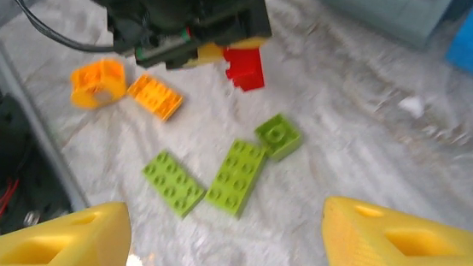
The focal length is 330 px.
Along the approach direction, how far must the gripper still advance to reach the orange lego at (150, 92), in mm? 260 millimeters
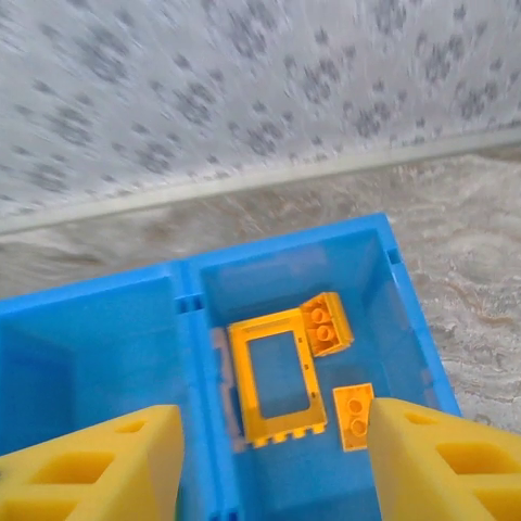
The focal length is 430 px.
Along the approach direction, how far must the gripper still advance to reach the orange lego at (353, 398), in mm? 191 millimeters
